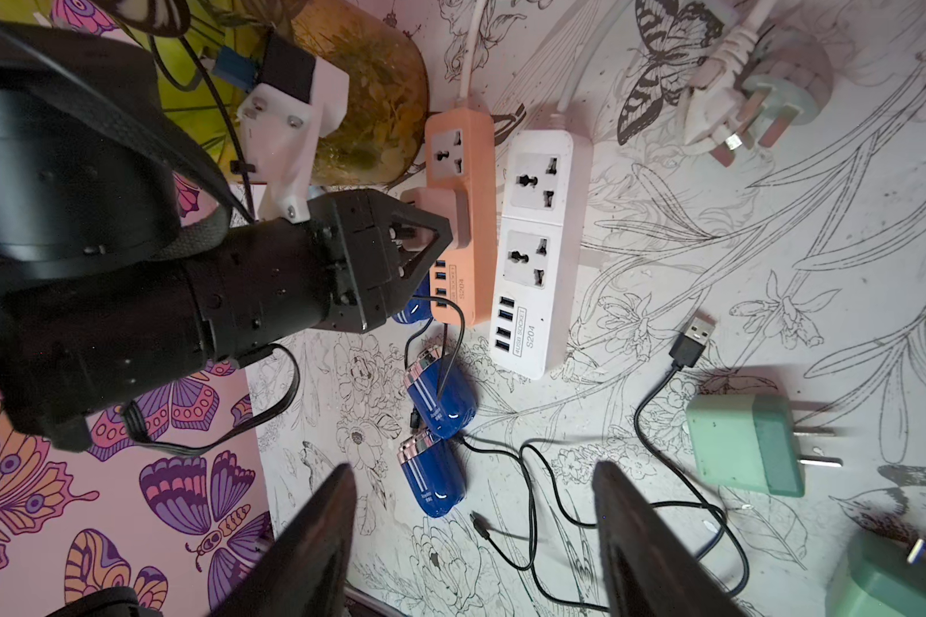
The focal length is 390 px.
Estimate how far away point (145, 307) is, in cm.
14.7
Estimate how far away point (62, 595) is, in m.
0.552
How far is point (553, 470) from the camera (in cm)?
30.3
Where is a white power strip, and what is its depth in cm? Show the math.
Position in the image: (549, 163)
Edges: (498, 248), (578, 258)
Apparent span = √((578 - 498)² + (258 - 248)²) = 81 px
True span ≈ 5.6 cm
Distance = focal length × true span / apparent span = 390 × 5.6 / 81 = 27.0 cm
